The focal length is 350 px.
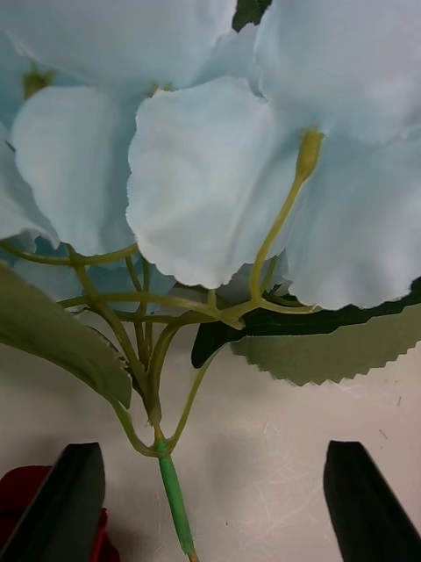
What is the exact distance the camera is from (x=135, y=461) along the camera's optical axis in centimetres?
12.4

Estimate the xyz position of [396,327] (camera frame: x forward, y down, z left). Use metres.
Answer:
(0.133, 0.018, -0.074)

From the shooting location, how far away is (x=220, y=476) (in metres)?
0.127

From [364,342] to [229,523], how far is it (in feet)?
0.279

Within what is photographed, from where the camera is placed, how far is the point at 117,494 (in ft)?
0.405

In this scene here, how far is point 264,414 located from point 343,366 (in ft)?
0.115

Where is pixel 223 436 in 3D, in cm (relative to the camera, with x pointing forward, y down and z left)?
(12.7, 5.7, -0.6)

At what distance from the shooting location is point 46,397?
0.399 ft

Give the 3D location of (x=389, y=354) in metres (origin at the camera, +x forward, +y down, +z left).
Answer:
(0.133, 0.028, -0.071)

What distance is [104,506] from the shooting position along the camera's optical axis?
0.123 meters

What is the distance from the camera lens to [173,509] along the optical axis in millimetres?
119

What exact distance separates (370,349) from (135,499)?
0.104 metres

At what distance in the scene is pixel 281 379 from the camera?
0.129 m

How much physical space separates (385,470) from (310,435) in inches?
1.33

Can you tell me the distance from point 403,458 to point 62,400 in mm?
132

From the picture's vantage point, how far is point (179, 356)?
12.6cm

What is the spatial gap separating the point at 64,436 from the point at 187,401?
45 mm

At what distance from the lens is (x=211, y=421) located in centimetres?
12.7
